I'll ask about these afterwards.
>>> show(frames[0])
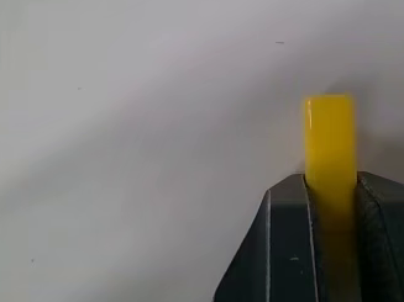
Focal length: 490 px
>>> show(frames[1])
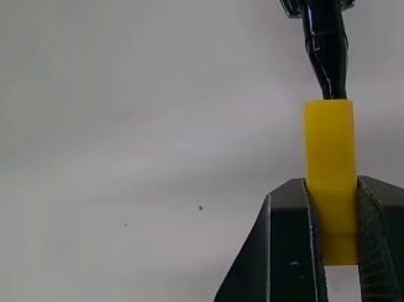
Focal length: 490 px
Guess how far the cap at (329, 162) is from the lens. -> 90 mm
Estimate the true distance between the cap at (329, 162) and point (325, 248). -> 16 mm
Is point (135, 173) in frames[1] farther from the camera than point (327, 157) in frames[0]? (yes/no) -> yes
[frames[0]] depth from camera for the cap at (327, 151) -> 90 mm
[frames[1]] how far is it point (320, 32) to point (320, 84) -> 13 mm
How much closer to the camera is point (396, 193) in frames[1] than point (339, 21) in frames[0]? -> 36 mm
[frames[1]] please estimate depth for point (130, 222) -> 190 mm
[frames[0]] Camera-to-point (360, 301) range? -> 88 mm
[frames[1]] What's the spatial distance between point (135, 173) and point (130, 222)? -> 21 mm
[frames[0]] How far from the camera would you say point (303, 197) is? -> 78 mm
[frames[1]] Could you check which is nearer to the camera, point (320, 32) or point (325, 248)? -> point (325, 248)
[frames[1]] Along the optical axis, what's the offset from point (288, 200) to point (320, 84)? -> 25 mm
